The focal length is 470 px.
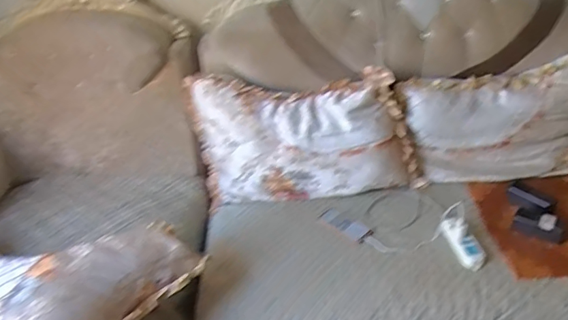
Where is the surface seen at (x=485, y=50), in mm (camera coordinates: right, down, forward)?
(638, -345, 1498)

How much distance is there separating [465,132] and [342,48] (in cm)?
47.6

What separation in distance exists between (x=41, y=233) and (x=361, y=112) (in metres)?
1.080

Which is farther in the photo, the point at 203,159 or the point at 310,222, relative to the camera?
the point at 203,159

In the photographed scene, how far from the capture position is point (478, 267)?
4.068 ft

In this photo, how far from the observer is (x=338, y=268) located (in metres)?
1.287

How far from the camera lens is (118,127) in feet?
5.666

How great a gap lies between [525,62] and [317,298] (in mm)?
1002

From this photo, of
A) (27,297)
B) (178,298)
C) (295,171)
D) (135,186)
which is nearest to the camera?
(27,297)

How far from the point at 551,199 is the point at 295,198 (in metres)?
0.757

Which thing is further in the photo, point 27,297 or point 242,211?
point 242,211

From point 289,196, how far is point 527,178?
783 millimetres

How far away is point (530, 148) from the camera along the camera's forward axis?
4.997ft

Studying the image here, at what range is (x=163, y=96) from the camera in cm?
167.4

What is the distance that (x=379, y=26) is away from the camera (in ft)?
4.853

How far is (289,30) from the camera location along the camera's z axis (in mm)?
1532

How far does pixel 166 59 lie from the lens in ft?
5.238

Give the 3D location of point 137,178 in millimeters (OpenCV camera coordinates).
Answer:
(-535, 66, 1738)

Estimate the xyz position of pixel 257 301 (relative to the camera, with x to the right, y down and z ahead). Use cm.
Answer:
(-6.8, 36.9, 123.1)

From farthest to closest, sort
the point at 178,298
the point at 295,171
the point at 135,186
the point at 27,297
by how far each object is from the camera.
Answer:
the point at 135,186
the point at 295,171
the point at 178,298
the point at 27,297

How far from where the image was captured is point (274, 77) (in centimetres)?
169.0

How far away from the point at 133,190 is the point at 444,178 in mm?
1071

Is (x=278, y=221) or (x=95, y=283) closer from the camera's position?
(x=95, y=283)
